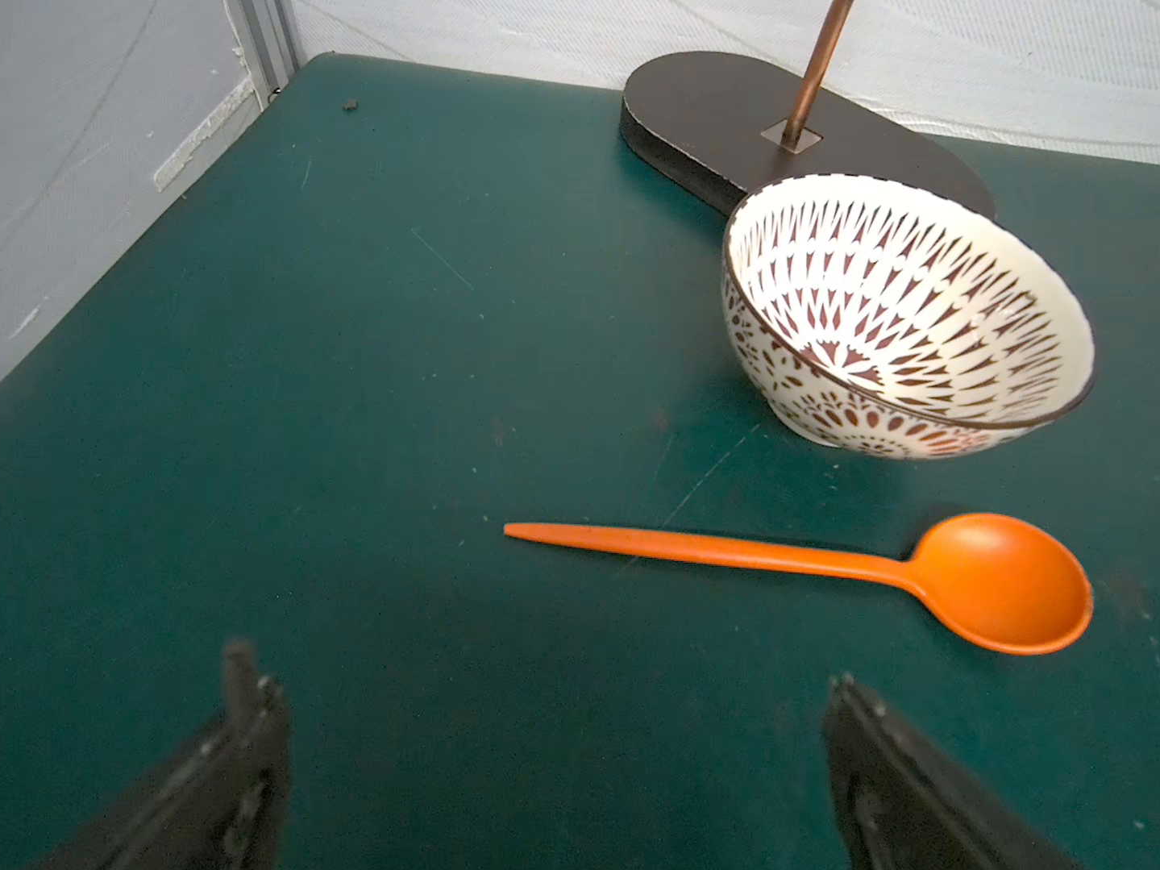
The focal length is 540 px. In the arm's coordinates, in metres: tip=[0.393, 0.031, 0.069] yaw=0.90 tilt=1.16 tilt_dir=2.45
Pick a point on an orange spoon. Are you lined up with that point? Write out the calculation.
Orange spoon: at (995, 575)
Where the gripper would land if lowered vertically: (549, 766)
Offset right in the image ≈ 0.135 m
Offset up in the image ≈ 0.045 m
Image right, in the arm's axes = (cos(yaw), sin(yaw)) = (cos(0.90), sin(0.90)) = (0.622, 0.783)
Image up, in the arm's axes = (-sin(yaw), cos(yaw)) = (-0.783, 0.622)
Move = offset right × image right + offset up × image up = 0.135 × (0.622, 0.783) + 0.045 × (-0.783, 0.622) = (0.049, 0.134) m
Goal = tip + move = (0.393, 0.031) + (0.049, 0.134) = (0.442, 0.165) m
Length of the move = √(0.049² + 0.134²) = 0.143 m
Lined up (within 0.02 m)? 0.143 ≥ 0.02, so no
